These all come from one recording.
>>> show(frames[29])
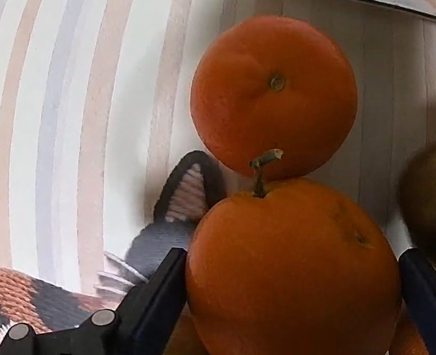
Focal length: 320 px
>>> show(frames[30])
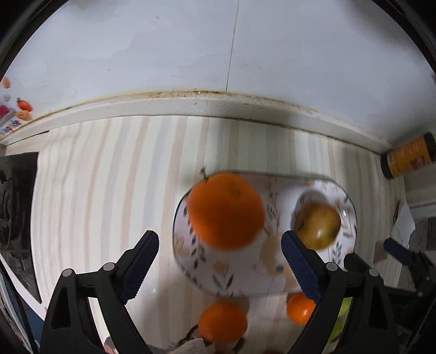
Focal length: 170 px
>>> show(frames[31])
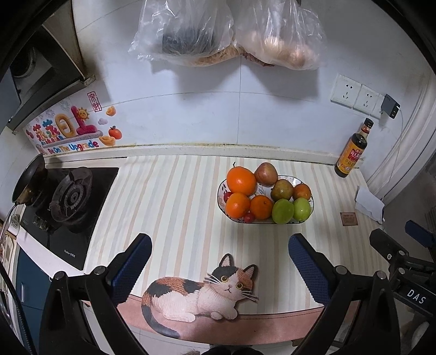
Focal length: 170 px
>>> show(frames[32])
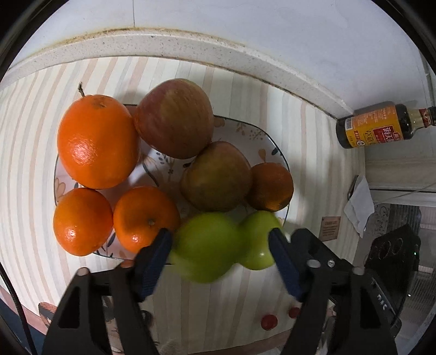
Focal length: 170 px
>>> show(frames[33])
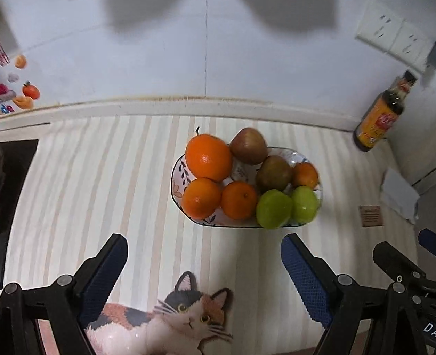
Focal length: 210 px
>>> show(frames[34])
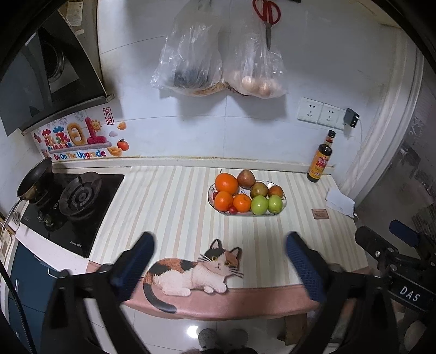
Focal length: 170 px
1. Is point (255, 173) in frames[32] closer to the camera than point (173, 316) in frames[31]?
yes
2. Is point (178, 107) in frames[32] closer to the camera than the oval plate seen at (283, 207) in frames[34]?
yes
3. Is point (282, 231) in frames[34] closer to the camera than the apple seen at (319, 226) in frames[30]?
no
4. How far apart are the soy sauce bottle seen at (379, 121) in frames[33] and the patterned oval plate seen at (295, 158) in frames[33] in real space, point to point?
about 0.240 metres
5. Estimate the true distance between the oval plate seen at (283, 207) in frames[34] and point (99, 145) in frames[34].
about 0.870 metres
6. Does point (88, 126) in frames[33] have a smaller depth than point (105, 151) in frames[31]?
yes
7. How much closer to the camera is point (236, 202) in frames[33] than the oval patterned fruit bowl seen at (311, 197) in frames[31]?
0.114 metres
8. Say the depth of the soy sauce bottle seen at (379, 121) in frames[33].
about 0.379 metres
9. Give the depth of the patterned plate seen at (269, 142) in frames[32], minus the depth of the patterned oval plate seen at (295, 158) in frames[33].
-0.225 metres
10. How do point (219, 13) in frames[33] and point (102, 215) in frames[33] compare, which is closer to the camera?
point (219, 13) in frames[33]
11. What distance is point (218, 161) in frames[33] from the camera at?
about 0.345 metres
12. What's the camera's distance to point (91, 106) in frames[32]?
about 0.088 metres
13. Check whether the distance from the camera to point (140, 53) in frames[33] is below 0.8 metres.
yes
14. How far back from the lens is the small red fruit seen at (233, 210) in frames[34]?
about 0.532 metres
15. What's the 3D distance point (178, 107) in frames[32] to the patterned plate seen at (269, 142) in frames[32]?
about 0.127 metres
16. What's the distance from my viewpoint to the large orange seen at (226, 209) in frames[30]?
about 0.148 metres
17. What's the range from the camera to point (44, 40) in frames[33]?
about 0.252 metres
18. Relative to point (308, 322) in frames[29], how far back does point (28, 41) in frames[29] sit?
about 0.080 metres
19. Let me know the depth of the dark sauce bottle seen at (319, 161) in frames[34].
about 0.609 metres
